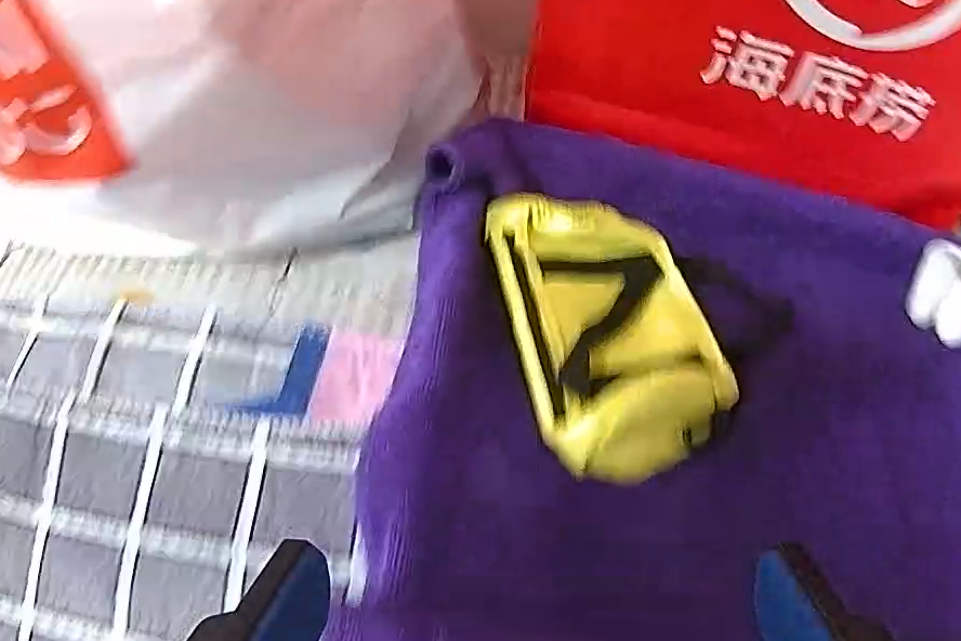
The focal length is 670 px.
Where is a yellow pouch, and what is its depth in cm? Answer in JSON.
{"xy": [628, 373], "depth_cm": 21.9}
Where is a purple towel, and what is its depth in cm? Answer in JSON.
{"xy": [501, 559], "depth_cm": 20.2}
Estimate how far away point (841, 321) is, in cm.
28.3
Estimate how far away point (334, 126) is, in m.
0.203
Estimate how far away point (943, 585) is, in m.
0.232
